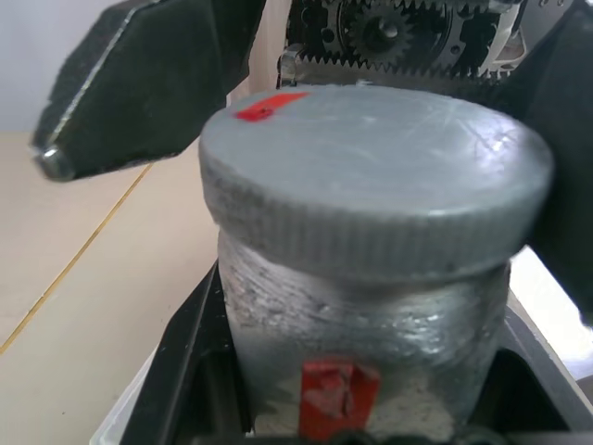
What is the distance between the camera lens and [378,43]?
0.09 m

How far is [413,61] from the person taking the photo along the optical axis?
87 mm

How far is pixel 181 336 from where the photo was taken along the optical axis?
0.205 ft

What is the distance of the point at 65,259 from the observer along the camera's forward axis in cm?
35.0

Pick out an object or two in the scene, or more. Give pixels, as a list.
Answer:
- jar [360,361]

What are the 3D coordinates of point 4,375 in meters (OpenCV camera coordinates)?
(-0.200, 0.103, 0.245)

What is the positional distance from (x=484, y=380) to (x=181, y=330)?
54 mm

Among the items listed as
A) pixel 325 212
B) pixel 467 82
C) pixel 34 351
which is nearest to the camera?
pixel 325 212

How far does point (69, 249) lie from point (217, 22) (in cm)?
36.4

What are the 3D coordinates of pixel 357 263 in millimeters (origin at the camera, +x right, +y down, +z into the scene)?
(8, 6, 51)

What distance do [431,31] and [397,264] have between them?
0.06 meters

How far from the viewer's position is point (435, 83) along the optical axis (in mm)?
85

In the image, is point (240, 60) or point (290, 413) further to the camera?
point (240, 60)

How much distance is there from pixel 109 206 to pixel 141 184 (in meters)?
0.06

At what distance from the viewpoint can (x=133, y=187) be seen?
469mm

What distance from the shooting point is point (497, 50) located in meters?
0.08

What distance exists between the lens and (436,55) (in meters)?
0.08

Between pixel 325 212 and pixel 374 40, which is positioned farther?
pixel 374 40
